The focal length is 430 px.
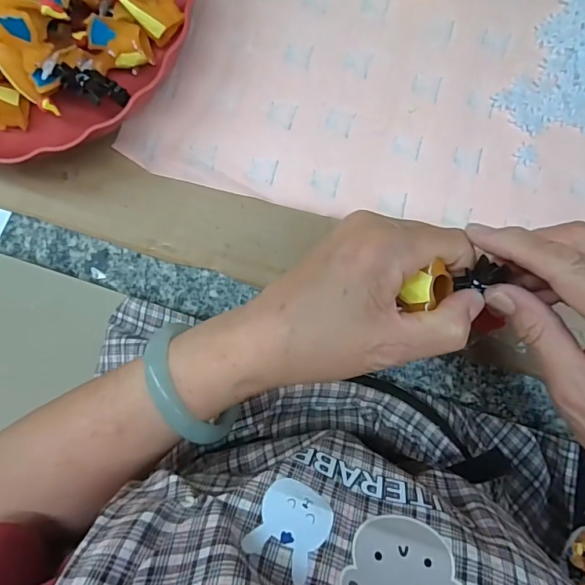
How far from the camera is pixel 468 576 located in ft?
0.62

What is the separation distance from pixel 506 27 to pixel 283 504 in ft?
1.10

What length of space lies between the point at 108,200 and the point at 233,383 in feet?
0.58

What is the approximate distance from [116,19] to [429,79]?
21.3 cm

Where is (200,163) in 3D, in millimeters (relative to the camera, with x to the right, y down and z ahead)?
(-64, -91, 303)

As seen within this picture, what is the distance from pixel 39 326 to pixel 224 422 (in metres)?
1.22

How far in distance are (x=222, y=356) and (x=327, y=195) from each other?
0.14m

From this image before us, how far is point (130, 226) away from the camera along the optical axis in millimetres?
310

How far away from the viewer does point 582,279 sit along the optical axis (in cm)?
16.1

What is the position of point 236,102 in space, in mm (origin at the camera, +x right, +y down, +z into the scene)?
(-39, -135, 301)

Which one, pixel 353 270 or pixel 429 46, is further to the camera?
pixel 429 46

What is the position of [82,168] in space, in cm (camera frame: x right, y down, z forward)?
(-14.6, -8.8, 31.0)

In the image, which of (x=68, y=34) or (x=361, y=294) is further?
(x=68, y=34)

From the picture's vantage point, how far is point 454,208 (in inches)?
11.45

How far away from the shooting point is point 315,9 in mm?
295

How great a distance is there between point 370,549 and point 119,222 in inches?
9.87

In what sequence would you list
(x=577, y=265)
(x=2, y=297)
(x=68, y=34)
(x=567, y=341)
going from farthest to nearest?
1. (x=2, y=297)
2. (x=68, y=34)
3. (x=567, y=341)
4. (x=577, y=265)

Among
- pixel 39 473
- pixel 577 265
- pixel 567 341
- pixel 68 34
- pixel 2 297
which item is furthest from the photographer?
pixel 2 297

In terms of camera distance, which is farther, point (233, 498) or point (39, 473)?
point (39, 473)

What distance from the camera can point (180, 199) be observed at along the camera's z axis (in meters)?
0.30

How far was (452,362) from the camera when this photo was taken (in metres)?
0.30

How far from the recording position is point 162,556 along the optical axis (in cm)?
18.0

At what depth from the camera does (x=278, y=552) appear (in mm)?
192
